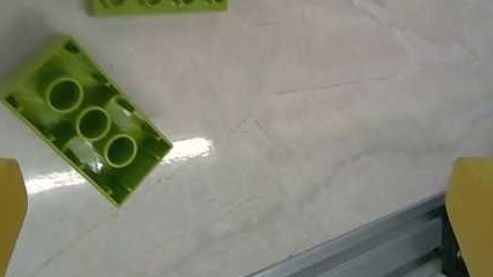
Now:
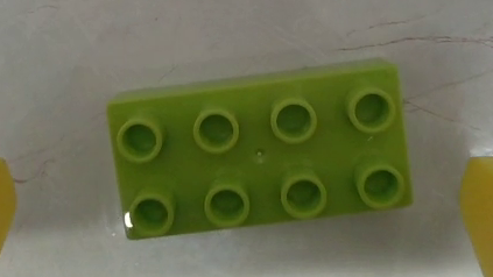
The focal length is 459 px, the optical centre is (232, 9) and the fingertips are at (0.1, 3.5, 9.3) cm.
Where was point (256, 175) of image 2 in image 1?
out of view
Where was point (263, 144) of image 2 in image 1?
out of view
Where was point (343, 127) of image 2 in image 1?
out of view
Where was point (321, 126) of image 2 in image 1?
out of view
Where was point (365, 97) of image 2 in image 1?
out of view
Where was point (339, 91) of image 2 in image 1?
out of view
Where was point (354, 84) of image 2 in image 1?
out of view
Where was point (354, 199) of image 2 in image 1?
[208, 0]
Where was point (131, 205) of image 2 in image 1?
out of view
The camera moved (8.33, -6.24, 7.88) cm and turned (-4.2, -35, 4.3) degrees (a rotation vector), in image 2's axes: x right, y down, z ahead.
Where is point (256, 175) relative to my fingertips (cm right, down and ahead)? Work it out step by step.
In image 1: out of view, so can't triangulate
Depth: about 9.7 cm
Right of the camera = (x - centre x) * depth / focal length = (256 - 232) * 9.7 / 459 = 0.5 cm
Down from the camera = (y - centre y) * depth / focal length = (175 - 9) * 9.7 / 459 = 3.5 cm
Offset = (right, down, depth) - fingertips = (0.5, 3.5, 9.7) - (0.1, 3.5, 9.3) = (0.4, 0.0, 0.4) cm
Between the fingers? yes
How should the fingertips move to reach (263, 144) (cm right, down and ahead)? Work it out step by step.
In image 1: out of view, so can't triangulate
Depth: about 9.7 cm
Right of the camera = (x - centre x) * depth / focal length = (263 - 232) * 9.7 / 459 = 0.7 cm
Down from the camera = (y - centre y) * depth / focal length = (144 - 9) * 9.7 / 459 = 2.9 cm
Offset = (right, down, depth) - fingertips = (0.7, 2.9, 9.7) - (0.1, 3.5, 9.3) = (0.6, -0.6, 0.4) cm
Between the fingers? maybe
